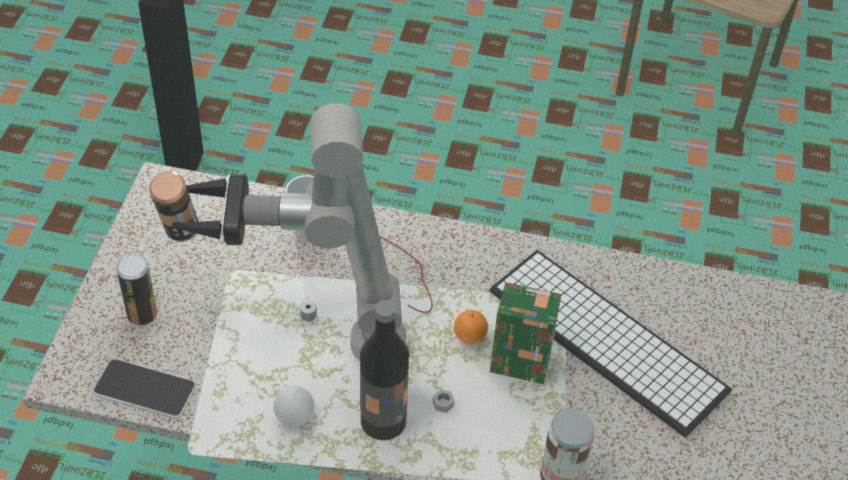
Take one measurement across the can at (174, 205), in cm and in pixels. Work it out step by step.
Real size ~ 5.2 cm
Edge pixels: (157, 212), (191, 200)
Size in the image = sqrt((191 - 157)**2 + (212 - 200)**2) = 36 px
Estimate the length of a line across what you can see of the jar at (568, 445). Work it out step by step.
Real size ~ 6.6 cm
Edge pixels: (546, 441), (590, 450)
Size in the image = sqrt((590 - 546)**2 + (450 - 441)**2) = 45 px
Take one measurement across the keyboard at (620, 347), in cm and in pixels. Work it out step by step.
Real size ~ 43.1 cm
Edge pixels: (514, 268), (709, 413)
Size in the image = sqrt((709 - 514)**2 + (413 - 268)**2) = 243 px
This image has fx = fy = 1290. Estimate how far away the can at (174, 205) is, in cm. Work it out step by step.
Depth = focal length * real size / size in the image = 1290 * 5.2 / 36 = 186.3 cm
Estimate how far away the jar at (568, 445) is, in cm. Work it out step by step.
Depth = focal length * real size / size in the image = 1290 * 6.6 / 45 = 189.2 cm
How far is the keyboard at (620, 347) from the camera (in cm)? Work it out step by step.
Depth = focal length * real size / size in the image = 1290 * 43.1 / 243 = 228.8 cm
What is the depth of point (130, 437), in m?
3.157
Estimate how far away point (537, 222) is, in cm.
367.0
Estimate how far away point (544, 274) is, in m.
2.318
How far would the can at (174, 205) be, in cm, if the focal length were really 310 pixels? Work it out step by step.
Depth = focal length * real size / size in the image = 310 * 5.2 / 36 = 44.8 cm
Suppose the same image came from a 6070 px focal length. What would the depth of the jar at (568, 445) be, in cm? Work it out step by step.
Depth = focal length * real size / size in the image = 6070 * 6.6 / 45 = 890.3 cm
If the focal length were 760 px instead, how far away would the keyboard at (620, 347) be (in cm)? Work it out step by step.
Depth = focal length * real size / size in the image = 760 * 43.1 / 243 = 134.8 cm
